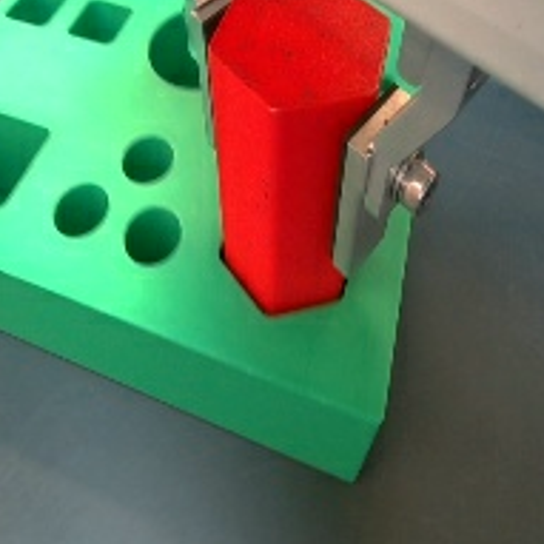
### Guess how far the point at [465, 437] is from the lens. Round it.
about 19 centimetres

### Compute the norm of the vector from the point at [246, 38] to the point at [118, 303]. Round it.
about 8 centimetres

### Any idea how far the point at [459, 477] is from the point at [488, 346]? Round it.
about 5 centimetres

